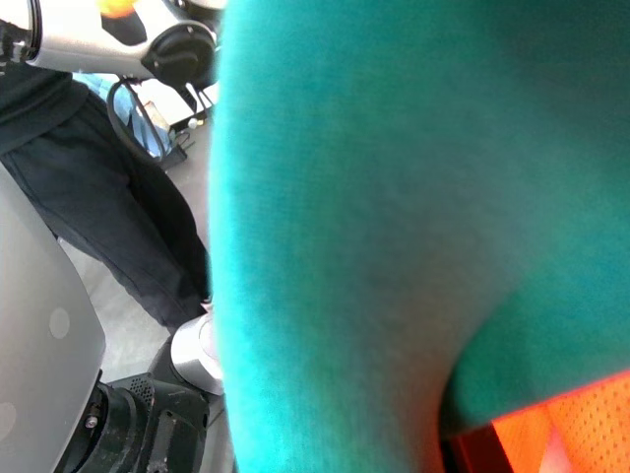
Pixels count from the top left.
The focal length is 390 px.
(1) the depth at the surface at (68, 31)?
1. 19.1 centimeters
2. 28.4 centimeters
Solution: 2
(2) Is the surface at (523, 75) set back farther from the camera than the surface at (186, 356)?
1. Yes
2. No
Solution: 2
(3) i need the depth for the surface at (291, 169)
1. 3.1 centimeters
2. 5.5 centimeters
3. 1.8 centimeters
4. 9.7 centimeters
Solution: 2
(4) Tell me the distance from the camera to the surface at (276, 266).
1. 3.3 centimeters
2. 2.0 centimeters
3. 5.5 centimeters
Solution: 3
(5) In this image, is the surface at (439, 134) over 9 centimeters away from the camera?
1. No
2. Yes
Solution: 1
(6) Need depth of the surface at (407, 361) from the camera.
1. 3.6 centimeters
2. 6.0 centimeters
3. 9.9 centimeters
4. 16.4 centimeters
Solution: 2
